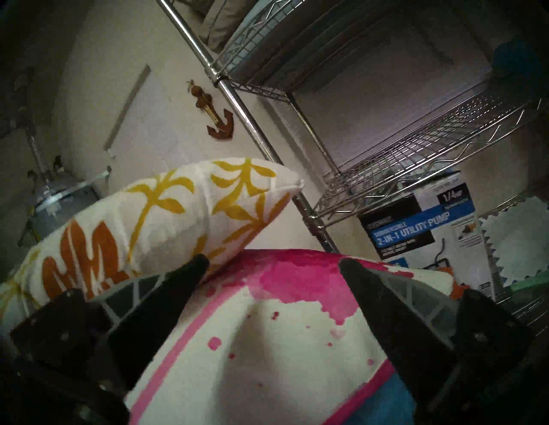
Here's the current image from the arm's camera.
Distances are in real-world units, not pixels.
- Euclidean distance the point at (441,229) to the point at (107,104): 1943 millimeters.
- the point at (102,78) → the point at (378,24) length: 1757 millimeters.
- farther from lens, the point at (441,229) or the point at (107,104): The point at (107,104).
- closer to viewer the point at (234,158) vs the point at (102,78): The point at (234,158).
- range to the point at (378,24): 537 millimeters.
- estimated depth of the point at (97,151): 1532 millimeters.
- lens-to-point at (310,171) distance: 904 millimeters.
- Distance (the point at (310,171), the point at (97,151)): 1778 millimeters.
